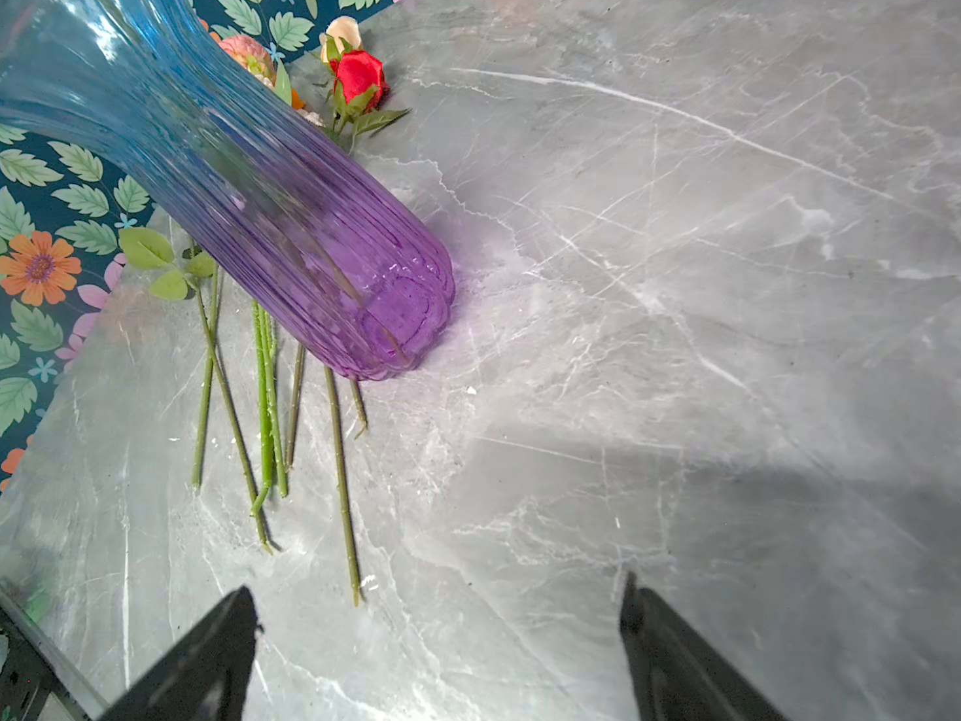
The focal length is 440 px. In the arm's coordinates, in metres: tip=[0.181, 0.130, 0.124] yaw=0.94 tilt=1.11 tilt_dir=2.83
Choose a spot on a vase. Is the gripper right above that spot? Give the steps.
Vase: pixel (95, 64)
Spot straight below the gripper: (584, 627)
Gap right in the image ~ -0.082 m
Gap up in the image ~ 0.152 m
Image right, in the arm's axes = (cos(yaw), sin(yaw)) = (cos(0.94), sin(0.94)) = (0.590, 0.808)
Image up, in the arm's axes = (-sin(yaw), cos(yaw)) = (-0.808, 0.590)
Move = gap right * image right + gap up * image up = -0.082 * (0.590, 0.808) + 0.152 * (-0.808, 0.590) = (-0.171, 0.023) m
New position = tip + move = (0.181, 0.130) + (-0.171, 0.023) = (0.010, 0.153) m
Distance to move = sqrt((-0.171)**2 + 0.023**2) = 0.173 m
Lined up (within 0.02 m)? 0.173 >= 0.02, so no
